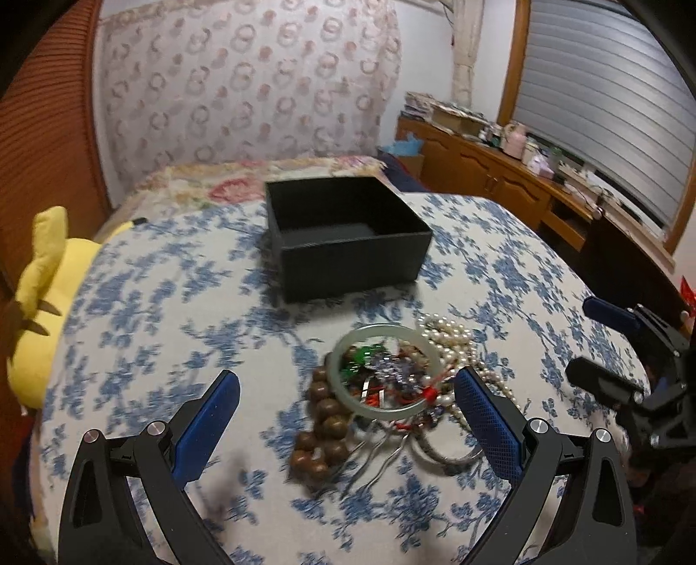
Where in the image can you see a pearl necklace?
(452,343)

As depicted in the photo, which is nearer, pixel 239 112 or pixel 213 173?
pixel 213 173

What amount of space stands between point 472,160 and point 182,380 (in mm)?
1786

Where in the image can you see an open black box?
(348, 239)

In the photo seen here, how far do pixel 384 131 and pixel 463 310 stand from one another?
2.302 m

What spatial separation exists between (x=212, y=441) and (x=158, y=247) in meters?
0.274

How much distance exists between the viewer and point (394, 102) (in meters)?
1.854

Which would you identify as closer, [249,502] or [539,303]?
[249,502]

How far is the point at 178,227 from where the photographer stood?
28.6 cm

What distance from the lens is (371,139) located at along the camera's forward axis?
6.565 ft

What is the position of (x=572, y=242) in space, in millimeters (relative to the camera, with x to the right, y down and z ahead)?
(1073, -252, 928)

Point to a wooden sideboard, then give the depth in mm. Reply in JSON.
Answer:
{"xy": [500, 173], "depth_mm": 1242}

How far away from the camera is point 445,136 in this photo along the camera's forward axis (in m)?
1.540

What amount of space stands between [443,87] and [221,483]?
2.700m

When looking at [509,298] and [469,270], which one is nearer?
[509,298]

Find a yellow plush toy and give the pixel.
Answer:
(39, 313)

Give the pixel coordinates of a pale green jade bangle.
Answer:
[383, 370]

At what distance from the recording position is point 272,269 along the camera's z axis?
24.7cm

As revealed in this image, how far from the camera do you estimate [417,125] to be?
1.769m

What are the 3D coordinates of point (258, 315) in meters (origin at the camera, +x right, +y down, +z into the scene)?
(-0.071, 0.016, 0.207)

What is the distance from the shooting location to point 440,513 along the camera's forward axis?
0.114 metres

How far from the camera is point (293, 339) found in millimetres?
195
